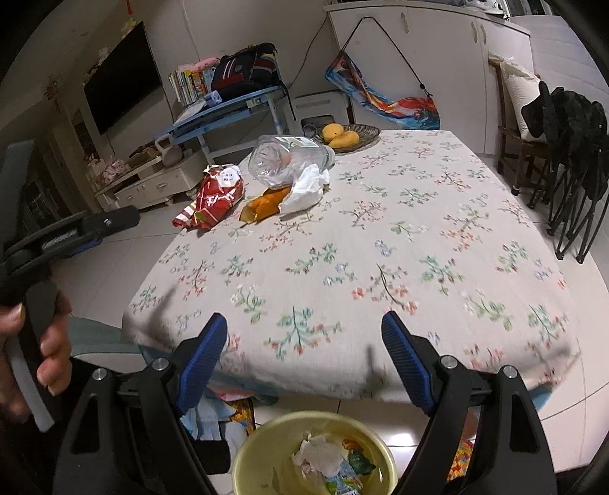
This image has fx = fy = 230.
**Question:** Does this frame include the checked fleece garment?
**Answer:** no

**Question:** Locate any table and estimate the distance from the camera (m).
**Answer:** (381, 229), 0.231 m

